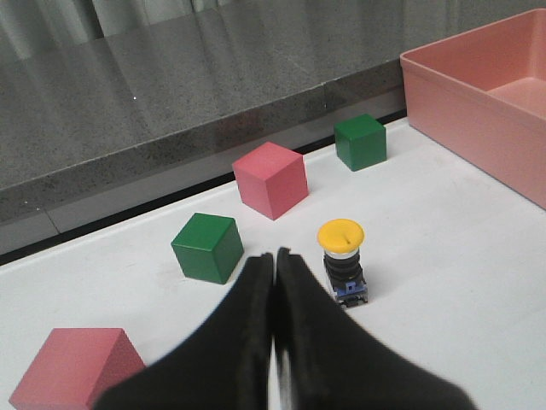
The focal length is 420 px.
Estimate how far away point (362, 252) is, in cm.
42.1
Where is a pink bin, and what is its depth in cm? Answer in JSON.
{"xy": [499, 76], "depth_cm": 61.4}
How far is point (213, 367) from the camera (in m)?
0.063
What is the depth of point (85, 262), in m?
0.486
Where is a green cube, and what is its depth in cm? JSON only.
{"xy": [207, 247], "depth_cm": 39.5}
